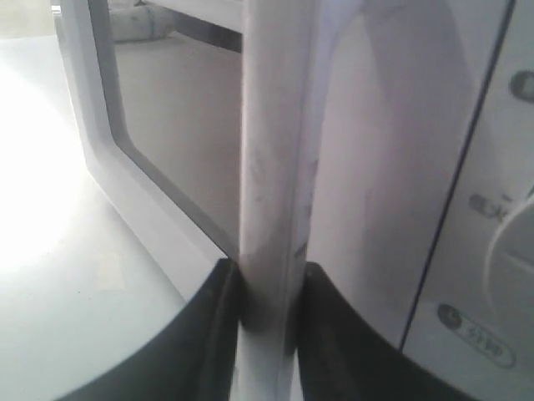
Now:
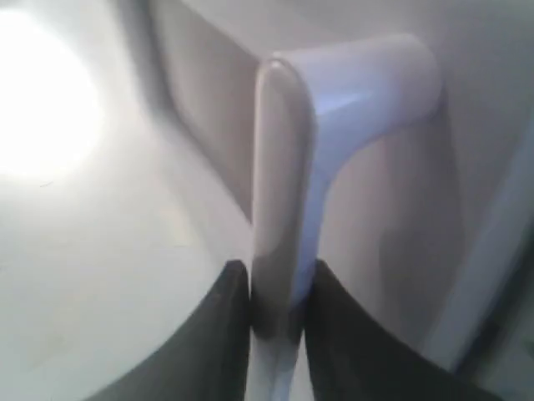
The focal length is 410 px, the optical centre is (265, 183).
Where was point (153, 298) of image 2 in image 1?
[98, 334]
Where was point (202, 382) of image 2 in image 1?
on the gripper
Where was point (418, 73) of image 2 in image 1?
out of view
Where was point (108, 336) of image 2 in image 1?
[45, 381]
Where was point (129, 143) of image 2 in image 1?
[73, 185]
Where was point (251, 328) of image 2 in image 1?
on the gripper
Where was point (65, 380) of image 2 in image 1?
out of view
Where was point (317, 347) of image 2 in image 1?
on the gripper
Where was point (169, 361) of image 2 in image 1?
on the gripper
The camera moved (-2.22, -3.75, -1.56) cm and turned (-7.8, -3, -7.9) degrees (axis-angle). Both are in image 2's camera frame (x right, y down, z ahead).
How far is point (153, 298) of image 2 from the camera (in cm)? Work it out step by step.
Same point in image 1: (98, 334)
Lens distortion: small
Corrected for the turn = (98, 334) rotated by (7.8, 3, 7.9) degrees = (114, 250)
Disparity in y = 250 − 298 = -48 px
Pixels from centre = 250 − 183 = 67 px
Depth = (focal length × move down − pixels from centre × move ahead) / disparity = (410 × (-3.75) − 67 × (-1.56)) / (-48) = (-1537.5 − (-104.52)) / (-48) = -1432.98 / (-48) = 29.9 cm
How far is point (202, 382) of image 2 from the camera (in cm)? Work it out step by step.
Same point in image 1: it moves with the camera, so can't triangulate
Estimated depth ≈ 6.2 cm
